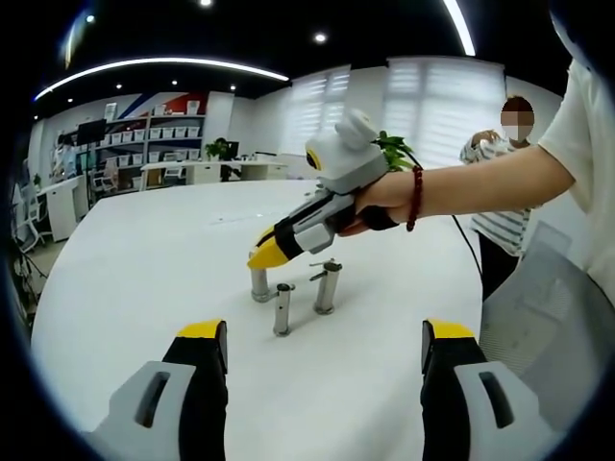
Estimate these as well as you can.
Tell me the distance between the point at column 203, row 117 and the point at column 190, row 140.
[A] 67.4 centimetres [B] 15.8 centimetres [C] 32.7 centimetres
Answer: A
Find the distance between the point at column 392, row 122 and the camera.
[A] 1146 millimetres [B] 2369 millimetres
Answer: B
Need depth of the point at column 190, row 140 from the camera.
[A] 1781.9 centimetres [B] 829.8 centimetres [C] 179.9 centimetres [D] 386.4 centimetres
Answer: D
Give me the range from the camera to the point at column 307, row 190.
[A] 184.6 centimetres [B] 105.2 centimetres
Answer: B
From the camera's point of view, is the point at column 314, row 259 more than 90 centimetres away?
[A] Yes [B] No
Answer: B
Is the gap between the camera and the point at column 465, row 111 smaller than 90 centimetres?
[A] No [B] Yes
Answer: A
